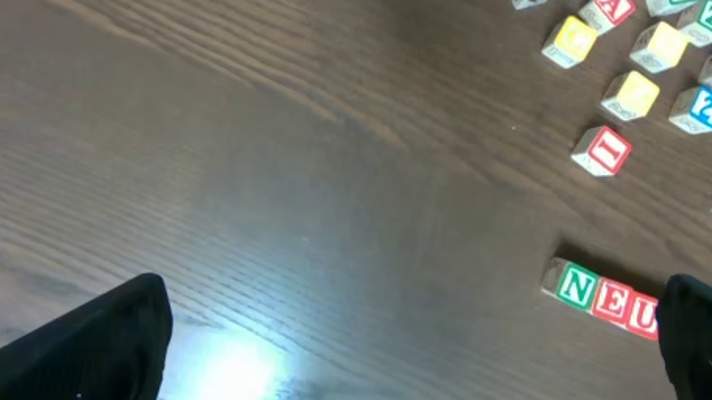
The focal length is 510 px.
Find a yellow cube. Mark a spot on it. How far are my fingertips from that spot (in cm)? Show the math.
Where the fingertips would meet: pixel (404, 305), depth ≈ 9.5 cm
Yellow cube: pixel (633, 91), depth ≈ 42.5 cm
Forward = object depth - fingertip depth = 42.5 - 9.5 = 33.0 cm
Right of the fingertips ≈ 18.9 cm
Down from the fingertips ≈ -6.2 cm
Total distance = sqrt(forward^2 + right^2 + down^2) = sqrt(33.0^2 + 18.9^2 + (-6.2)^2) = 38.5 cm
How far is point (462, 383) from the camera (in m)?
0.407
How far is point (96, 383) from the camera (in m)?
0.077
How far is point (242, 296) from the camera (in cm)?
39.5
